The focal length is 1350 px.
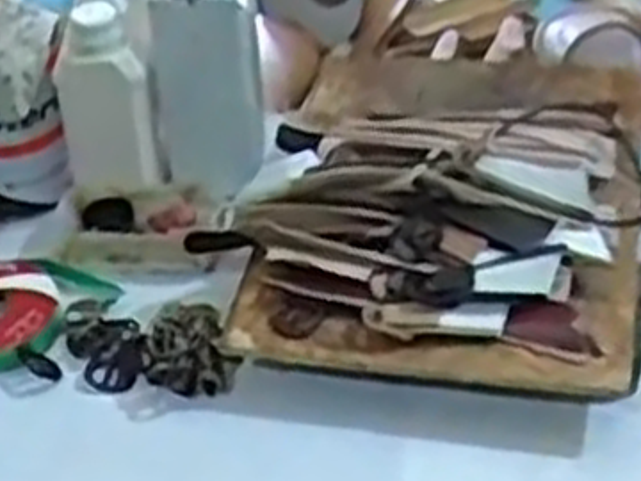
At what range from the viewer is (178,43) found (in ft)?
3.26

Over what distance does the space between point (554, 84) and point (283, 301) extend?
316 millimetres

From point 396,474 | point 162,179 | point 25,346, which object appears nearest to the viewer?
point 396,474

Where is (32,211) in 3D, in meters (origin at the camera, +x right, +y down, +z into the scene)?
(-0.229, -0.024, 1.062)

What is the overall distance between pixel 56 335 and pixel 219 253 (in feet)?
0.45

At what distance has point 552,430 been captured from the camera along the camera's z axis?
873 mm

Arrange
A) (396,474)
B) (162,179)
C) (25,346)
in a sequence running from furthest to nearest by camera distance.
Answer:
(162,179) > (25,346) > (396,474)

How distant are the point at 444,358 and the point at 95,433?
23.4 centimetres

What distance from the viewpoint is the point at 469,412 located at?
0.88 meters

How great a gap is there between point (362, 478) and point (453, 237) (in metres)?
0.17

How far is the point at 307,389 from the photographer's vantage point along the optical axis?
898 millimetres

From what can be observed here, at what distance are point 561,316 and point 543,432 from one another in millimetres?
74

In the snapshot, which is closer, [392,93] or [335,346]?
[335,346]

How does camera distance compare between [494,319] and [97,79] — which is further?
[97,79]

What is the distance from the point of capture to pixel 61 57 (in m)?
0.99

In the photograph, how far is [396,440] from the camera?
871 mm

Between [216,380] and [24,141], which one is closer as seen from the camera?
[216,380]

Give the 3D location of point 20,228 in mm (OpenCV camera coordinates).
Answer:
(-237, -9, 1052)

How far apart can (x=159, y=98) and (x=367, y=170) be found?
18.3 centimetres

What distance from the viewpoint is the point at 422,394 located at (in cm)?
88.1

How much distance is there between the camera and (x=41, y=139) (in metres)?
1.03

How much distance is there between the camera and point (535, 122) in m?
1.03

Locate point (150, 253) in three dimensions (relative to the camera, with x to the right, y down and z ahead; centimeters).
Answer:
(-12.4, 1.0, 98.1)
